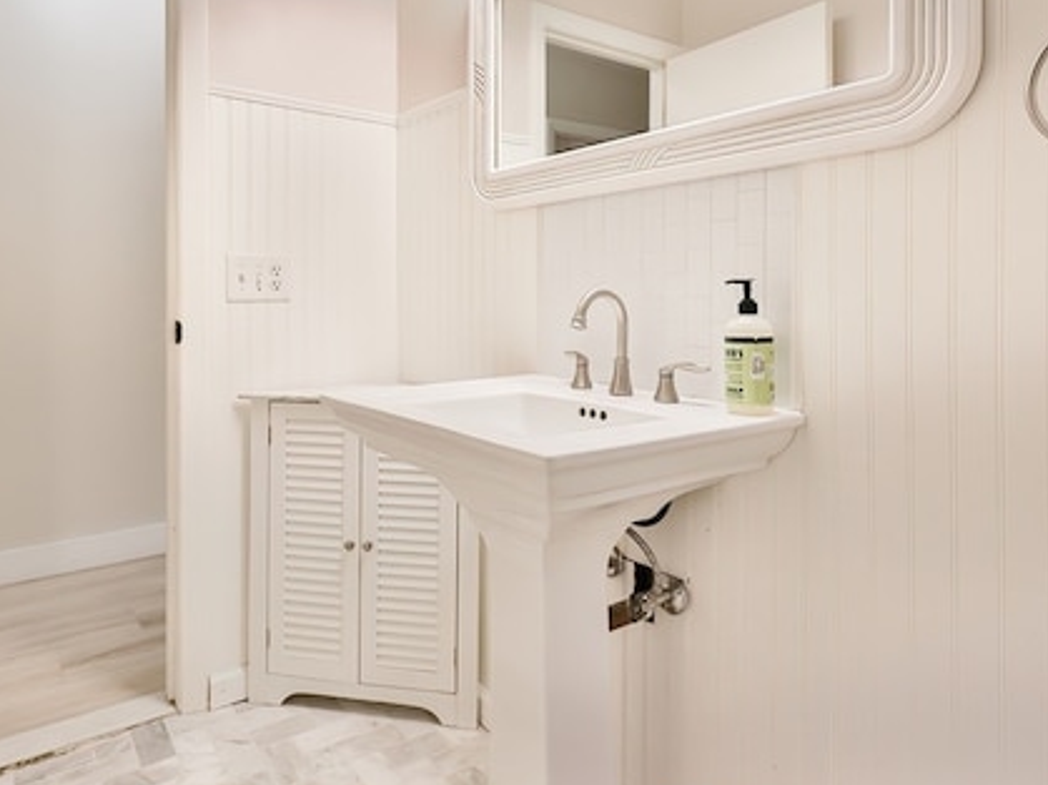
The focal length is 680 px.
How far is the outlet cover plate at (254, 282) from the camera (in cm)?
195.6
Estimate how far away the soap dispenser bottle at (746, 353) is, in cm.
109.5
